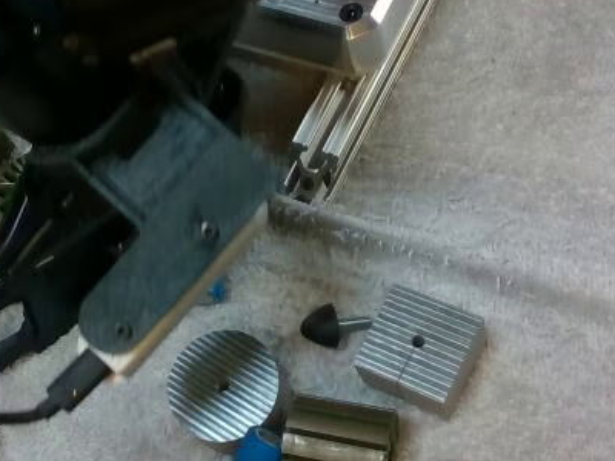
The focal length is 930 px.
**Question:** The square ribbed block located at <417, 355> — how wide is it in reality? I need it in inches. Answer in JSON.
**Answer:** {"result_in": 1.6}

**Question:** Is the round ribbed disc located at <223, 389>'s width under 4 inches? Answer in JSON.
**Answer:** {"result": true}

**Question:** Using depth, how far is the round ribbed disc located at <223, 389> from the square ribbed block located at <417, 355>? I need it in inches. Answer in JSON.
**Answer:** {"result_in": 3.1}

